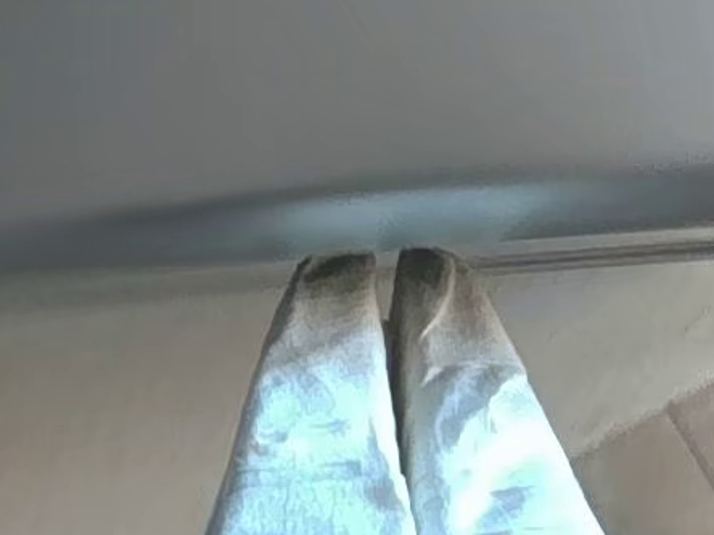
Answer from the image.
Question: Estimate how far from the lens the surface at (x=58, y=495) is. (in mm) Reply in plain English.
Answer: Close to 382 mm.

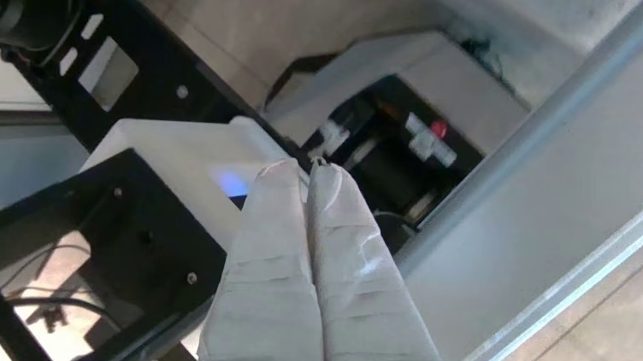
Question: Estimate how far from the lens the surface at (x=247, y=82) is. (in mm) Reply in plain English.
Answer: Close to 1309 mm.

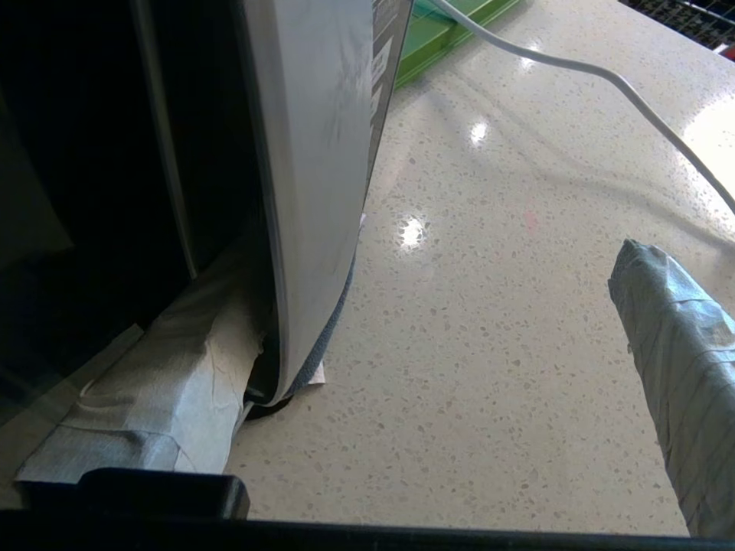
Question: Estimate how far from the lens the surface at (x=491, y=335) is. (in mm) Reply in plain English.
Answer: Close to 296 mm.

